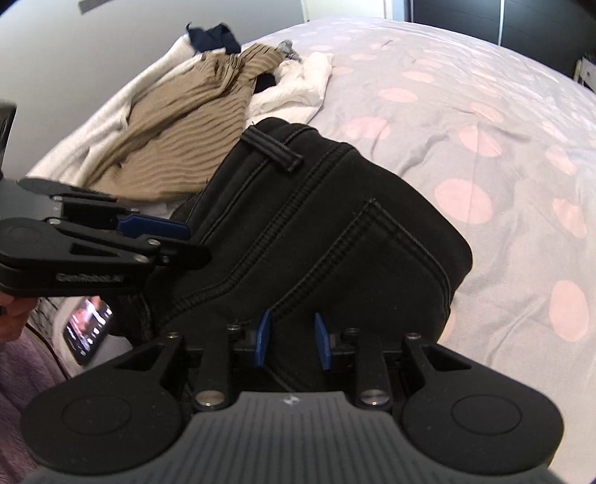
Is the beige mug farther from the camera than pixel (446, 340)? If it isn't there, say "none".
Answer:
none
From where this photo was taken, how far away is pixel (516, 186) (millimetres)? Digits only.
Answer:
272
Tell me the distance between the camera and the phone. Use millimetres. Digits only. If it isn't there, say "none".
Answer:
244
